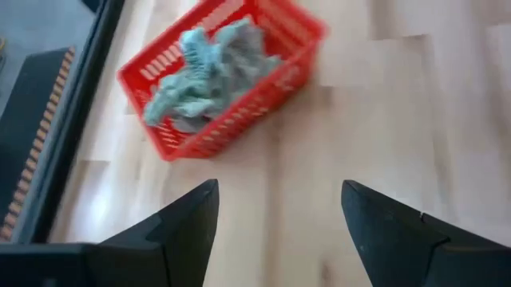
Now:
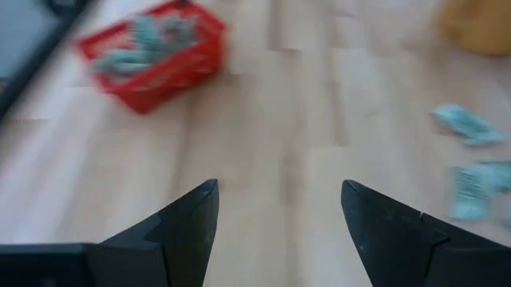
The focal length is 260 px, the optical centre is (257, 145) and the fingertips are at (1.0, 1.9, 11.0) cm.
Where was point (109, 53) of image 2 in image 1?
[161, 89]
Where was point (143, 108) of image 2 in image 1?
[213, 152]
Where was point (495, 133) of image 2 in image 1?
out of view
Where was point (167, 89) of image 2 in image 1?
[241, 126]
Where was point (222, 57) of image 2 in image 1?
[312, 67]
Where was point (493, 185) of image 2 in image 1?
out of view
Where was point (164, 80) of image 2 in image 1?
[237, 118]
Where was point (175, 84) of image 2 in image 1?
[250, 116]
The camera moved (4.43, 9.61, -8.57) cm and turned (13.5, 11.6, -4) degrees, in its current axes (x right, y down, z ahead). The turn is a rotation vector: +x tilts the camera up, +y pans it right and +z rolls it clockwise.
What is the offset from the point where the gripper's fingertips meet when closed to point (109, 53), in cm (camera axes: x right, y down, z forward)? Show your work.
Same point in image 1: (161, 89)
Lens distortion: small
Without the rotation = (161, 89) rotated by (-13.5, -11.6, 4) degrees = (101, 140)
Disparity in y = 140 - 53 = 87 px
Pixels from centre = 140 - 145 = -5 px
Depth = (focal length * move down - pixels from centre * move ahead) / disparity = (260 * 9.61 - (-5) * (-8.57)) / 87 = (2498.6 - 42.85) / 87 = 2455.75 / 87 = 28.2 cm
Right of the camera ~ -16.3 cm
Down from the camera ~ -10.2 cm
Offset = (right, down, depth) - fingertips = (-16.3, -10.2, 28.2) - (1.0, 1.9, 11.0) = (-17.3, -12.1, 17.2) cm
Between the fingers? no
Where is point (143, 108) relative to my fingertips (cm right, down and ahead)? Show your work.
Same point in image 1: (213, 152)
Lens distortion: small
Without the rotation = (213, 152) rotated by (-13.5, -11.6, 4) degrees = (151, 212)
Disparity in y = 212 - 108 = 104 px
Pixels from centre = 212 - 145 = 67 px
Depth = (focal length * move down - pixels from centre * move ahead) / disparity = (260 * 9.61 - 67 * (-8.57)) / 104 = (2498.6 - (-574.19)) / 104 = 3072.79 / 104 = 29.5 cm
Right of the camera ~ -13.1 cm
Down from the camera ~ -4.4 cm
Offset = (right, down, depth) - fingertips = (-13.1, -4.4, 29.5) - (1.0, 1.9, 11.0) = (-14.1, -6.3, 18.5) cm
Between the fingers? no
